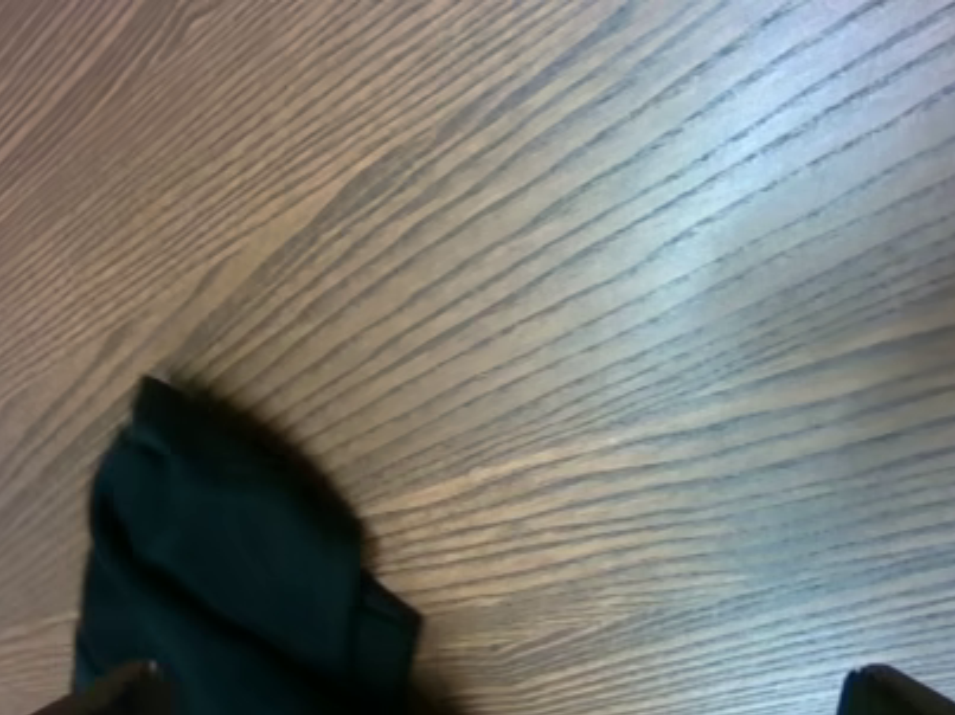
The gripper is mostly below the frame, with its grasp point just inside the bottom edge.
what sideways move puts the gripper in line with the black garment at [235, 595]? Report lengths in m. Just the number. Count right as positive. -> -0.122
